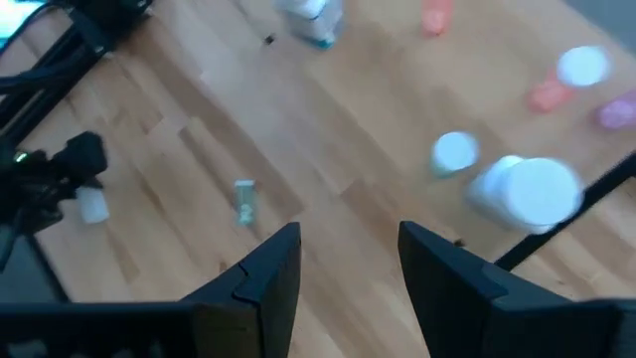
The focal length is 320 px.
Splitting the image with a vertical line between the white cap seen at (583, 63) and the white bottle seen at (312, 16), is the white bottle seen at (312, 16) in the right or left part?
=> left
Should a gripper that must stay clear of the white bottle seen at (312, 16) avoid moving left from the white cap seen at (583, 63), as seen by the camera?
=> yes
